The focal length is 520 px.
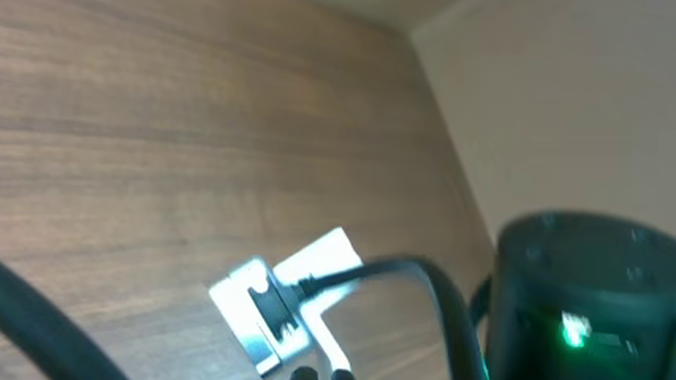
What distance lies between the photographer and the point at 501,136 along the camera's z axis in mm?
866

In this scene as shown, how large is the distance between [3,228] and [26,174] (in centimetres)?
4.5

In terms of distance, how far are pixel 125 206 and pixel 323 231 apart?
0.23 metres

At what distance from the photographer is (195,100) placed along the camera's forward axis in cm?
52.0

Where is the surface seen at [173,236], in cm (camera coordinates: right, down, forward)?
(-14.2, 4.0, 43.8)

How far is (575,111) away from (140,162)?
0.66 m

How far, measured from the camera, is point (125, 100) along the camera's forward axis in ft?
1.51

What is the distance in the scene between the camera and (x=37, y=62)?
16.29 inches

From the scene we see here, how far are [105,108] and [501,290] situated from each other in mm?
395

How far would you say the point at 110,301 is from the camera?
37.7cm

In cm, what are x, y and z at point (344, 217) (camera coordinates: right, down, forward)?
(0.7, 3.3, 61.1)

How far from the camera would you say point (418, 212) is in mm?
735

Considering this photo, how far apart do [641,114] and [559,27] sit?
7.33 inches

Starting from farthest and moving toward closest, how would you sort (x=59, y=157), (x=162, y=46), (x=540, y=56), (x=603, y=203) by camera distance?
(x=540, y=56) → (x=603, y=203) → (x=162, y=46) → (x=59, y=157)

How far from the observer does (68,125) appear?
411 mm

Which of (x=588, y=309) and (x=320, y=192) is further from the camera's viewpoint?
(x=320, y=192)

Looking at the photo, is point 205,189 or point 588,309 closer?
point 588,309

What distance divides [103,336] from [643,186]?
73.6 cm

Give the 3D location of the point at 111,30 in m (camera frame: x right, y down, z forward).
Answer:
(-0.211, -0.148, 0.480)

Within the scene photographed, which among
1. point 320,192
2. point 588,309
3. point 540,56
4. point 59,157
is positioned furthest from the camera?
point 540,56

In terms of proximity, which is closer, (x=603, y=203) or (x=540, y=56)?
(x=603, y=203)

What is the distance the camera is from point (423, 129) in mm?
848

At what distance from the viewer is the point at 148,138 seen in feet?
1.51
